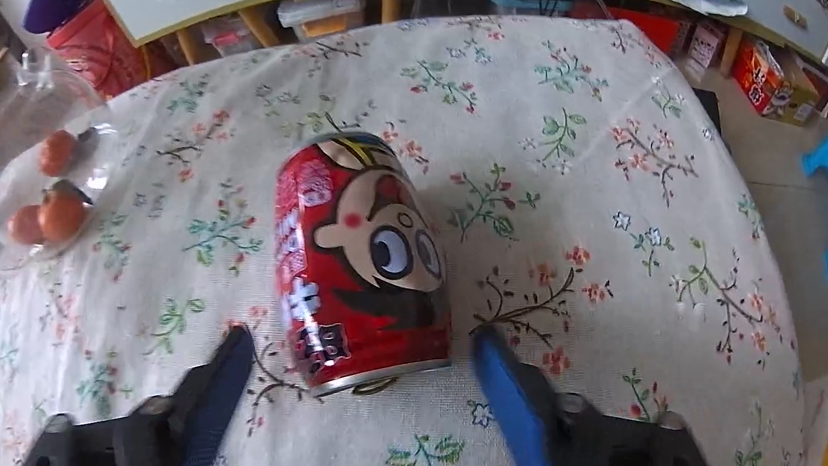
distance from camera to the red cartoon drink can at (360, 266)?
Roughly 0.11 m.
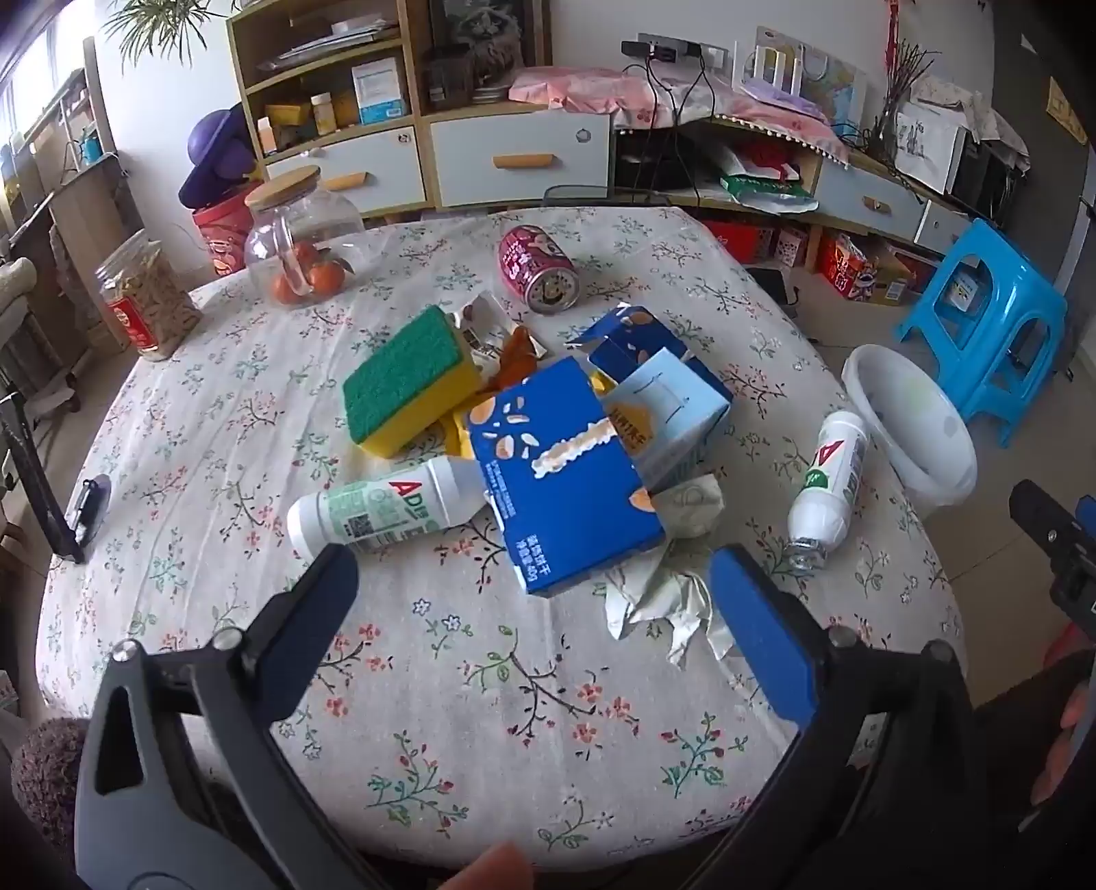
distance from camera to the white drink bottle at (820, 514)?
Roughly 0.18 m.
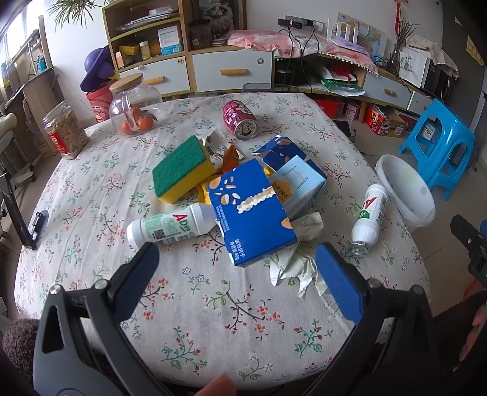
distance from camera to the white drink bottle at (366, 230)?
Roughly 0.18 m.
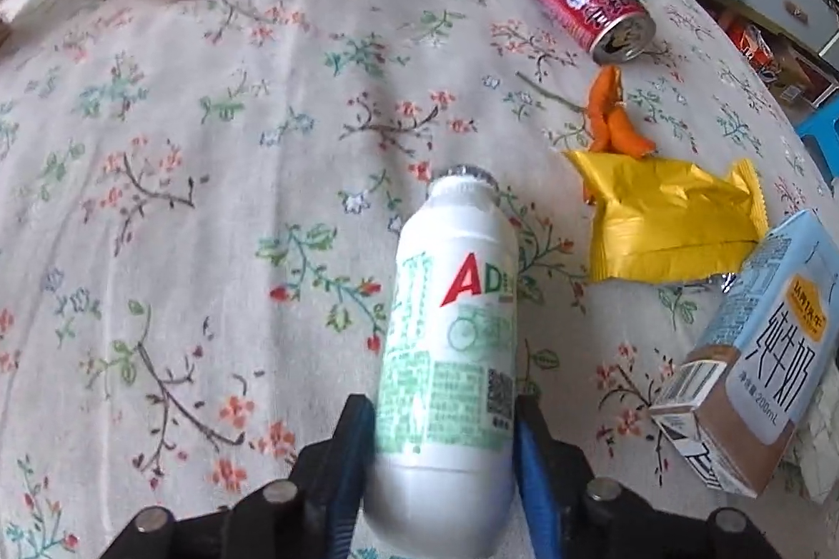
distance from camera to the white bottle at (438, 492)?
Roughly 0.09 m.
